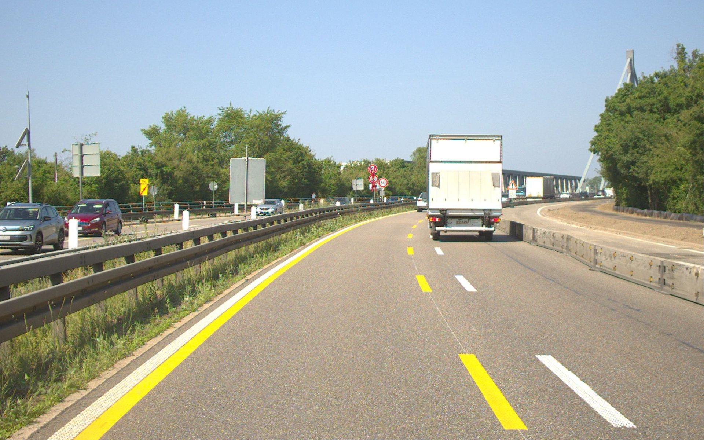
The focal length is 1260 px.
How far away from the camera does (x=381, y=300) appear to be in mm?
17915

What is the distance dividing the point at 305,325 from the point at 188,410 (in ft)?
18.9

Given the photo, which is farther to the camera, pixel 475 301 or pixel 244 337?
pixel 475 301

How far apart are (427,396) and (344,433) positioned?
1.56 meters

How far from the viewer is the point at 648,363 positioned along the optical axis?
1132 cm

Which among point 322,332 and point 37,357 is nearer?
point 37,357

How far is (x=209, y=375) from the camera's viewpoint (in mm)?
10483

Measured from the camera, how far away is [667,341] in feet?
43.4

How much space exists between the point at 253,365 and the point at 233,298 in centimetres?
690

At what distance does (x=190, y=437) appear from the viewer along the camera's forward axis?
7.80 metres

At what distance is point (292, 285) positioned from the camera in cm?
2049

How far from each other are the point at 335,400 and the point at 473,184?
29.7m

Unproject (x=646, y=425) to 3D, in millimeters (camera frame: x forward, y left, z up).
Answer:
(8347, -1971, -1387)

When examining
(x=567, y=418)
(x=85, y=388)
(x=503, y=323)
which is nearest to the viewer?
(x=567, y=418)

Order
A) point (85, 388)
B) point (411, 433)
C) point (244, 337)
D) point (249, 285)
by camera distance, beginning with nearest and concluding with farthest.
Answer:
point (411, 433) → point (85, 388) → point (244, 337) → point (249, 285)

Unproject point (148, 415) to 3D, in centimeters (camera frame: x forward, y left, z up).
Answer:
(855, 137, -135)

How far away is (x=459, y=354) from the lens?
39.1 ft

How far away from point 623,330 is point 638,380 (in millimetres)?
3896

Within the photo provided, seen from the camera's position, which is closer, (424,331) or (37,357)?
(37,357)

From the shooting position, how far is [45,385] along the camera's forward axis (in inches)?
371

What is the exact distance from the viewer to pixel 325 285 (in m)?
20.6

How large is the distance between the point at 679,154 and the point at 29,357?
66258mm

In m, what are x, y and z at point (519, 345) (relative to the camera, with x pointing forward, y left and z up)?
(12.62, -1.70, -1.30)
